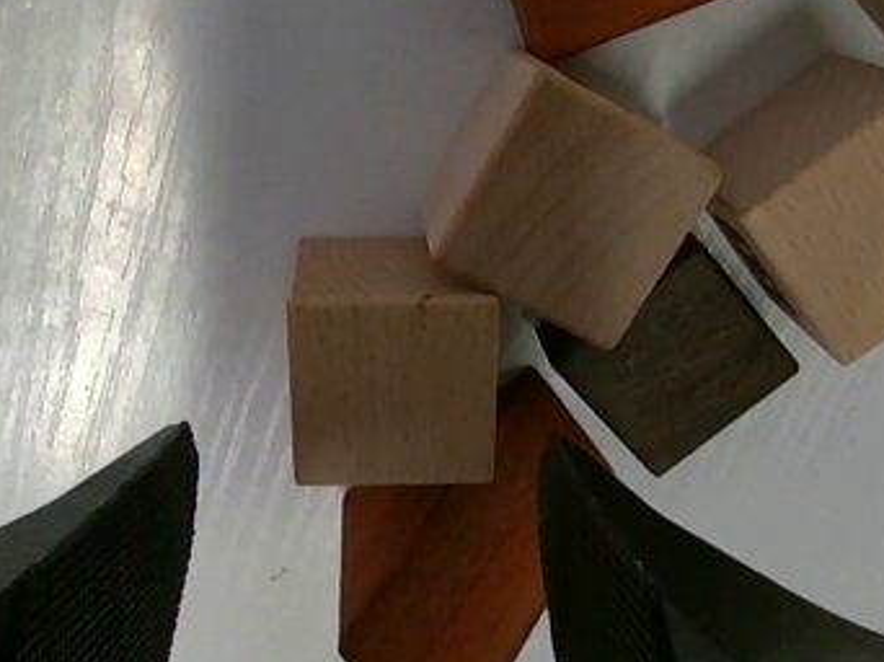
Q: To push the dark block at column 696, row 363 off the nearer of the photo's left and right edges, which side of it do I poke, left or right?
A: Left
Q: To find the dark block at column 696, row 363 in a copy of this photo rotated 180 degrees, should you look on the left or right?
A: Left
